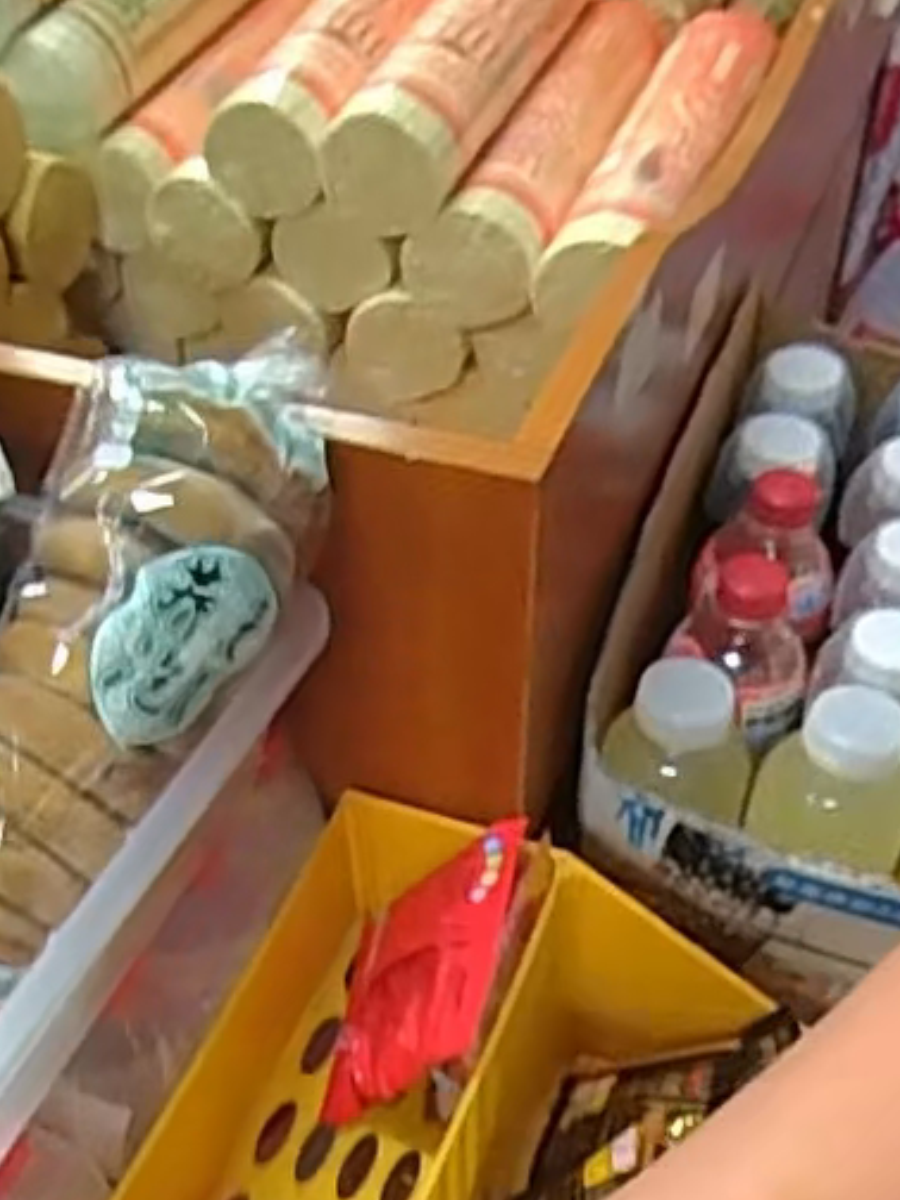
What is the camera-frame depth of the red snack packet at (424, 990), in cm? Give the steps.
Edges: (521, 821), (324, 1122)
True size across the view ≈ 14.8 cm
Size in the image = √((521 − 324)² + (1122 − 821)²) = 360 px
Focal length ≈ 1390 px
Depth = focal length × true size / size in the image = 1390 × 14.8 / 360 = 57.1 cm
